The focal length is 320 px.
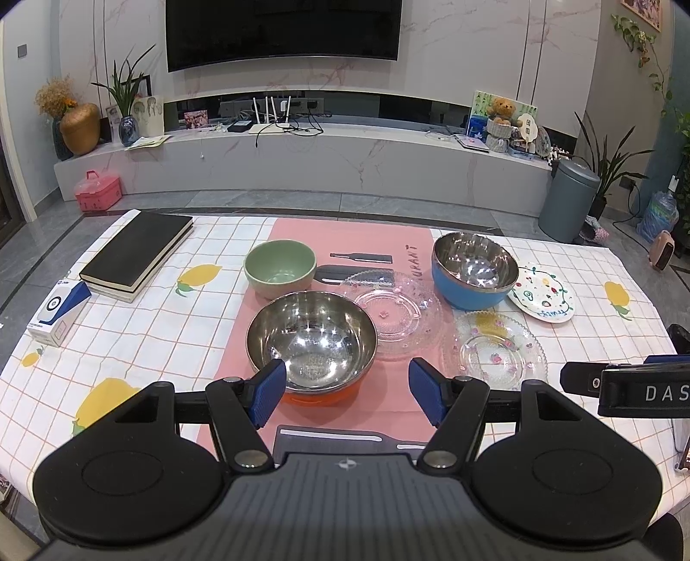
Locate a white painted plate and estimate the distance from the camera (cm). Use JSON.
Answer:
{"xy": [544, 297], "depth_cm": 45.4}

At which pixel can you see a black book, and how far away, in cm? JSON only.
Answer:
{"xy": [138, 252], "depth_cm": 46.1}

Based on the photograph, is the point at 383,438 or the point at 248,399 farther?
the point at 383,438

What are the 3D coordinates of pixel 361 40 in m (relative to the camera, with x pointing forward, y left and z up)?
(1.163, -0.073, 1.147)

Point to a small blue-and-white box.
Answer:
(58, 310)

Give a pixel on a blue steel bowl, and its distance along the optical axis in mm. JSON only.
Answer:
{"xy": [475, 269], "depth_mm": 439}

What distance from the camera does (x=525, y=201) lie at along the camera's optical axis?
4.881ft

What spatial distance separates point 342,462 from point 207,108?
196.2 centimetres

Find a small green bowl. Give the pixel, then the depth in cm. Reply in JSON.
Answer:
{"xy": [280, 269], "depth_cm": 44.6}

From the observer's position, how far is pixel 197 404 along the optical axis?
0.288ft

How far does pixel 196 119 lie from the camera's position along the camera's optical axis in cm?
152.7

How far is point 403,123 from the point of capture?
1.540 m

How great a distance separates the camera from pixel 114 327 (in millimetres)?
372

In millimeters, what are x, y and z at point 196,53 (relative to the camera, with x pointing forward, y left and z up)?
(1181, 764, 1199)

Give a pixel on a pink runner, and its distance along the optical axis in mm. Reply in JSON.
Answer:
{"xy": [345, 241], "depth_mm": 544}

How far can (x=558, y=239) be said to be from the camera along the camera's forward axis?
1383 mm

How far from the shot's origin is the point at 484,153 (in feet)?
4.499

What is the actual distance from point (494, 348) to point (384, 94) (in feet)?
5.009

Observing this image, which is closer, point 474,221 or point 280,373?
point 280,373

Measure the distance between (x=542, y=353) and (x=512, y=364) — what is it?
0.057 meters

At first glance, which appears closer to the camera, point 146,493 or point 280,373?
point 146,493

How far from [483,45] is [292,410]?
177.3cm

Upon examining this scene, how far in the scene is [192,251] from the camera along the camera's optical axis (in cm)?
50.7
